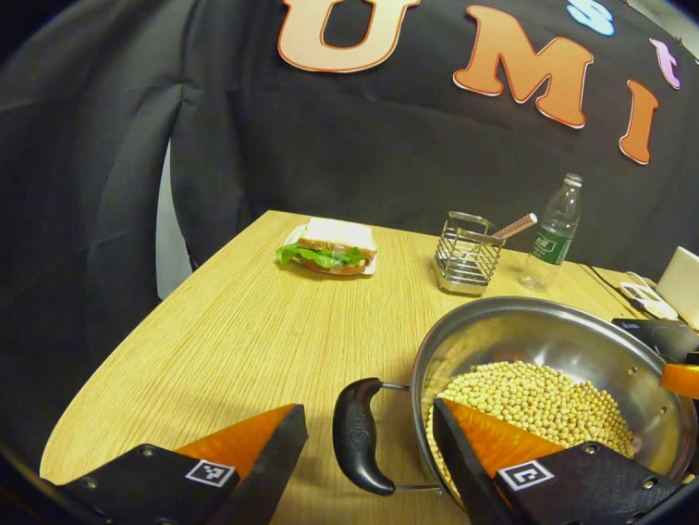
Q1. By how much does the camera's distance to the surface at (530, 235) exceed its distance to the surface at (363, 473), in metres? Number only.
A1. 0.550

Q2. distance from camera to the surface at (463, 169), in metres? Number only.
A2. 0.615

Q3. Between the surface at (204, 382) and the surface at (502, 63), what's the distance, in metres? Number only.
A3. 0.815

